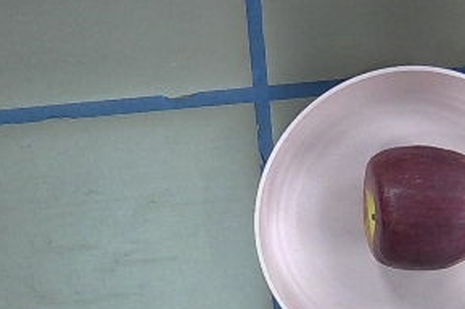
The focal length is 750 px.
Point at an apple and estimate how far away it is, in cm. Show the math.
Position in the image: (423, 190)
Edges: (424, 145), (424, 269)
Span in pixels = 269 - 145 = 124 px
Actual span ≈ 7.3 cm
Distance from the camera = focal length * actual span / span in pixels = 750 * 7.3 / 124 = 44.2 cm
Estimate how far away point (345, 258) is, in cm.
50.8
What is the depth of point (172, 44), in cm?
48.4
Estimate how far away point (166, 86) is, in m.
0.489
